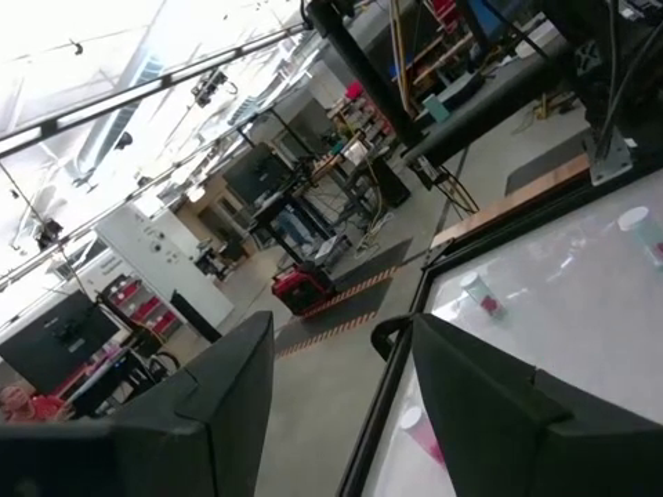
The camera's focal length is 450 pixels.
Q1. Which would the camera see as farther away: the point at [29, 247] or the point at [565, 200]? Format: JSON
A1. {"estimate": "point at [29, 247]"}

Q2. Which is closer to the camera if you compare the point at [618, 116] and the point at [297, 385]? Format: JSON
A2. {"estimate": "point at [618, 116]"}

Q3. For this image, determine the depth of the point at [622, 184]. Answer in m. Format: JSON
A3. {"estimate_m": 0.60}

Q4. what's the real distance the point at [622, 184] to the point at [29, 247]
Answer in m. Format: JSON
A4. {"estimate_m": 5.30}

